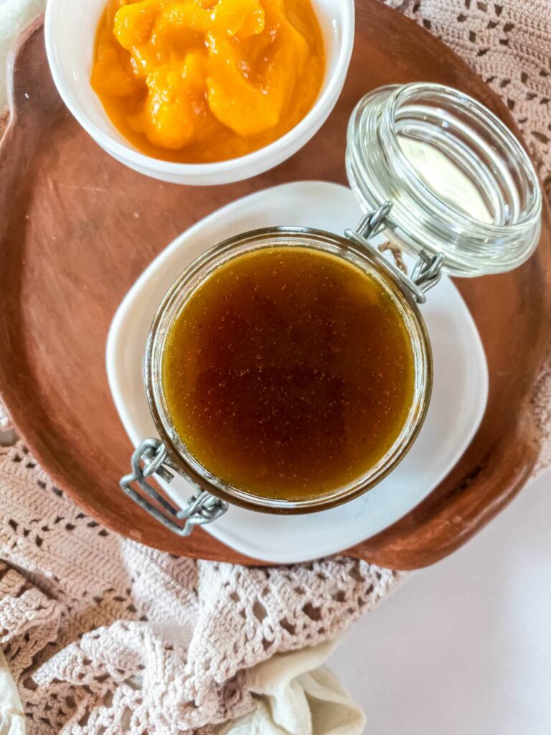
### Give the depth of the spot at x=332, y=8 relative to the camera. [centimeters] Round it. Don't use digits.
Thirty centimetres

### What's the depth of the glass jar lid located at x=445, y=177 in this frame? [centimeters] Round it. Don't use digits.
Thirty-three centimetres

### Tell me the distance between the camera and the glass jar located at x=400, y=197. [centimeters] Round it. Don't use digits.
Thirty centimetres

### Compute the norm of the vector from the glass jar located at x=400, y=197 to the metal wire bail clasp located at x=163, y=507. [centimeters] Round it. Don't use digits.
Twelve centimetres

